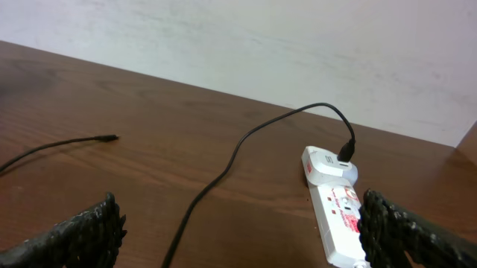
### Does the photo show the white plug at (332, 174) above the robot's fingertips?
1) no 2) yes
2) yes

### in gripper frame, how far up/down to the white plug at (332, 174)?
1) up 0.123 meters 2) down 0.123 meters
2) down 0.123 meters

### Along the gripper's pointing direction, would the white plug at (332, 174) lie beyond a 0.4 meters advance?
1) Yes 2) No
2) No

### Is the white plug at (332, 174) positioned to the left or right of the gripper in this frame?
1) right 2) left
1) right

